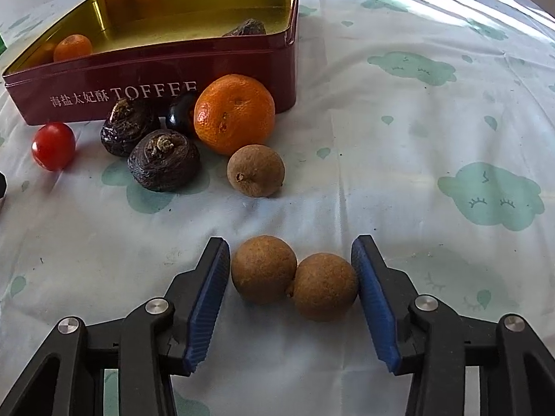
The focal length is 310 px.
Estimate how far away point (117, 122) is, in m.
0.155
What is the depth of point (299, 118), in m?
0.180
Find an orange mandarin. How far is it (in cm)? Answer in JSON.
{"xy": [234, 114], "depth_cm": 14.3}
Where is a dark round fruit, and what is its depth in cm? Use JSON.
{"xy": [181, 118], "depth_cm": 16.0}
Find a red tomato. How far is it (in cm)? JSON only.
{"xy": [53, 146], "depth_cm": 14.7}
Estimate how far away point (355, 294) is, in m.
0.100
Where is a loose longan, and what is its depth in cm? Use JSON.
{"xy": [255, 171], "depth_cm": 13.1}
